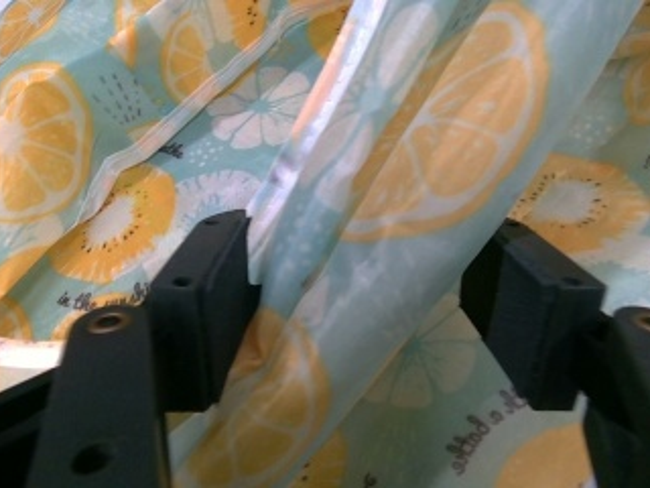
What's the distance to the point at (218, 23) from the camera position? 163 mm.
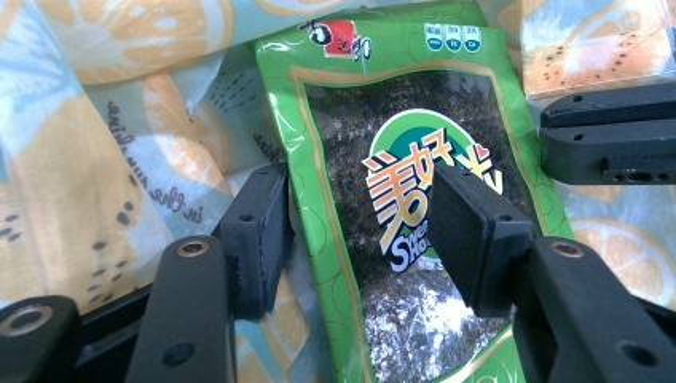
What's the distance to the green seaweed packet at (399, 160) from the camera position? 110 mm.
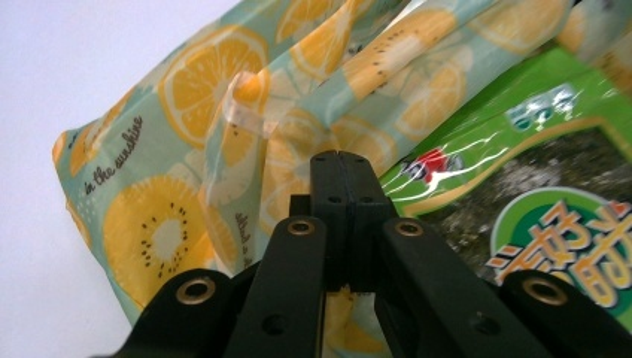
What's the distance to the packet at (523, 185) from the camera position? 116 mm.
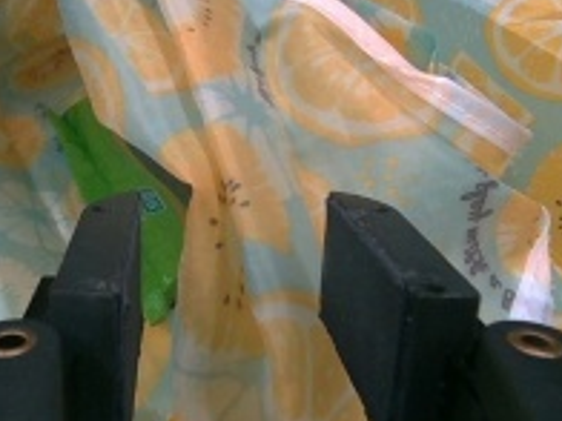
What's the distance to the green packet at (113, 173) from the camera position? 224 mm.
